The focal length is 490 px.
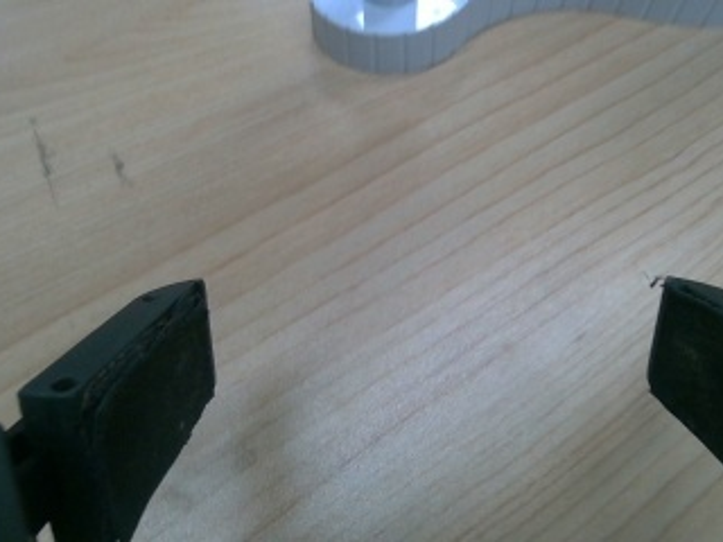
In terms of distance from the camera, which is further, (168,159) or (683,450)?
(168,159)

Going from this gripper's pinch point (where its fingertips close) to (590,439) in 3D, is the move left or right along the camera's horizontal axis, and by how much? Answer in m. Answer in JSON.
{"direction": "right", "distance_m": 0.039}

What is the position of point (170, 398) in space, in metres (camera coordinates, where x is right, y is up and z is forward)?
(-0.030, -0.020, 0.078)

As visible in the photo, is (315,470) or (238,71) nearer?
(315,470)

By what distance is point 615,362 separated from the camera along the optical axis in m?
0.12

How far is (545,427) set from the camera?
0.11 metres

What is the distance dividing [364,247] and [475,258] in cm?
3.1

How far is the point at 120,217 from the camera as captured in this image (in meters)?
0.15

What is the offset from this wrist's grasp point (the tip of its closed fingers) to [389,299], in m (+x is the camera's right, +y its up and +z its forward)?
(-0.006, 0.000, 0.016)

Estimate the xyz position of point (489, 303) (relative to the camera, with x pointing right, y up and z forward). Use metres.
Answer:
(0.033, -0.009, 0.127)

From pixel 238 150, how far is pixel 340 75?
4.6 cm

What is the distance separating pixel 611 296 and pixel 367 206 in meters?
0.07

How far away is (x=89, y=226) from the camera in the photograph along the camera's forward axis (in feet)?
0.49

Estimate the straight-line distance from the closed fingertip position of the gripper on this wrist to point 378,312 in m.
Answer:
0.02

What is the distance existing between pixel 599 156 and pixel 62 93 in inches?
7.25

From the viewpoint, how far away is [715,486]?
103 millimetres

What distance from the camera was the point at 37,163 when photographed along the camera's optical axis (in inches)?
6.36

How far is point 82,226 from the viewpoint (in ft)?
0.49

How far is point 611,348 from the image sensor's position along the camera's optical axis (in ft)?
0.39

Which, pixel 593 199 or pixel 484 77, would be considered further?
pixel 484 77

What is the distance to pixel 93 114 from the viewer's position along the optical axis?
0.561 feet

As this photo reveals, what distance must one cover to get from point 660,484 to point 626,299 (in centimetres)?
4.5

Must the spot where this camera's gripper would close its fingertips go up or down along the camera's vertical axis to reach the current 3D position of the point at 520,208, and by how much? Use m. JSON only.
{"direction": "up", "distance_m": 0.026}

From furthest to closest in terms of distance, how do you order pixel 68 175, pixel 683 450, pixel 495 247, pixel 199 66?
pixel 199 66
pixel 68 175
pixel 495 247
pixel 683 450

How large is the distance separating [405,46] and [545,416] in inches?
4.85

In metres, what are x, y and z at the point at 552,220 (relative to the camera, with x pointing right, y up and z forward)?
(0.054, 0.014, 0.138)

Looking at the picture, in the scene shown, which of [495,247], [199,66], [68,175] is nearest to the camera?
[495,247]
